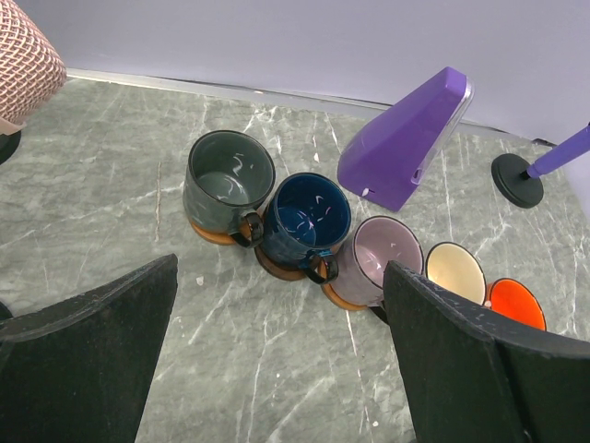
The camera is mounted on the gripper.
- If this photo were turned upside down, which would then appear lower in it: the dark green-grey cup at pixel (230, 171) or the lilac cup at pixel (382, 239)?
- the dark green-grey cup
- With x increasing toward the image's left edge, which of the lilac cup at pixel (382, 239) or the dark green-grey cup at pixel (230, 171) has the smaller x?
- the lilac cup
